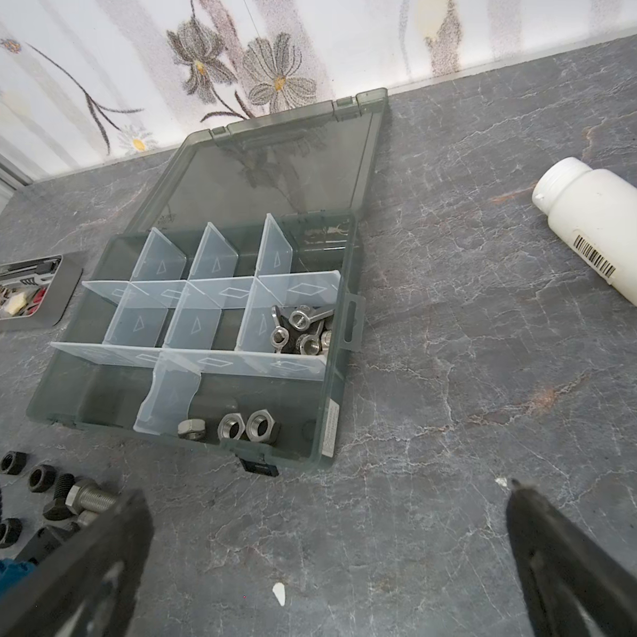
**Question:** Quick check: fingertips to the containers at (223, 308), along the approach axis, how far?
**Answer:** 26.6 cm.

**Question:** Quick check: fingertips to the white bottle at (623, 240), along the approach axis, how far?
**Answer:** 16.0 cm.

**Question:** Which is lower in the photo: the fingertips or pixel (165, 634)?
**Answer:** Pixel (165, 634).

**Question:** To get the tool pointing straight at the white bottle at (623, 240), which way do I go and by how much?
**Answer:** Right by 18.7 cm, up by 2.2 cm.

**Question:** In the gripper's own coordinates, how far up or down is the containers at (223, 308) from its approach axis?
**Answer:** Down by 7.7 cm.

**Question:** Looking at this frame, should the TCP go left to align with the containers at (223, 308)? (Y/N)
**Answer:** Y.

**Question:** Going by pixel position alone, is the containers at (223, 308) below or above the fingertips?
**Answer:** Above.

